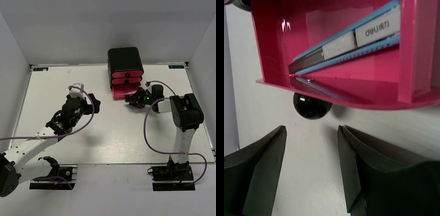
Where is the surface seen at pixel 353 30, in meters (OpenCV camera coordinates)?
(0.012, -0.043, 0.100)

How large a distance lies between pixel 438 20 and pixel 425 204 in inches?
3.14

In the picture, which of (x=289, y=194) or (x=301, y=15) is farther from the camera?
(x=289, y=194)

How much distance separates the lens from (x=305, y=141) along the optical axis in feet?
0.68

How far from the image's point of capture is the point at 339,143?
14.4 centimetres

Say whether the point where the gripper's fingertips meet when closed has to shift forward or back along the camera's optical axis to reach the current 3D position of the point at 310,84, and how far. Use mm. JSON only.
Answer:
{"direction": "back", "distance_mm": 20}

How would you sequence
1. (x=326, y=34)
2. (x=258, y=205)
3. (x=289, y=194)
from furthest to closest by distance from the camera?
(x=289, y=194) → (x=326, y=34) → (x=258, y=205)

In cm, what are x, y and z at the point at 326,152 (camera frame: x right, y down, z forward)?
(-0.6, 4.4, 17.3)

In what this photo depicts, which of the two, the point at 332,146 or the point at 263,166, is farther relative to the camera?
the point at 332,146

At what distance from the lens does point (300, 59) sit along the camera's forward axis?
166 mm

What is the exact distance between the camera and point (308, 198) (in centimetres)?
22.3

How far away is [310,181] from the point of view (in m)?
0.21

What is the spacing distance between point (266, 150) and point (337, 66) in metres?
0.08

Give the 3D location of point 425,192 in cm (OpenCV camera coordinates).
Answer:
(1.9, 1.7, 3.7)

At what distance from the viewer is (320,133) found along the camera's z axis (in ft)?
0.59

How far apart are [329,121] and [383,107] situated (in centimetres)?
10.3

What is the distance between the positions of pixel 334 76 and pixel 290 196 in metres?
0.23

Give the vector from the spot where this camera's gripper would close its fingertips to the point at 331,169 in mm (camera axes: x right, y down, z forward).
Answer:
(17, 41, 21)

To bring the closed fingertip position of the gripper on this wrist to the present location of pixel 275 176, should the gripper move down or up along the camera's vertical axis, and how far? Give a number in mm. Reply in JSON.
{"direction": "down", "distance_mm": 26}

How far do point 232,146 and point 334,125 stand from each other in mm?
803

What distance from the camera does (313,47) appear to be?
0.469 ft

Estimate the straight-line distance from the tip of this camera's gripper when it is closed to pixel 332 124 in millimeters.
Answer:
21

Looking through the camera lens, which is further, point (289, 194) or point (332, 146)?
point (289, 194)

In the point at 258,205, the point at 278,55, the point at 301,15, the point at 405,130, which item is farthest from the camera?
the point at 278,55

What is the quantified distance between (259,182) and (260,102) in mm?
309

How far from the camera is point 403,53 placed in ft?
0.20

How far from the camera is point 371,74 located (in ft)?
0.37
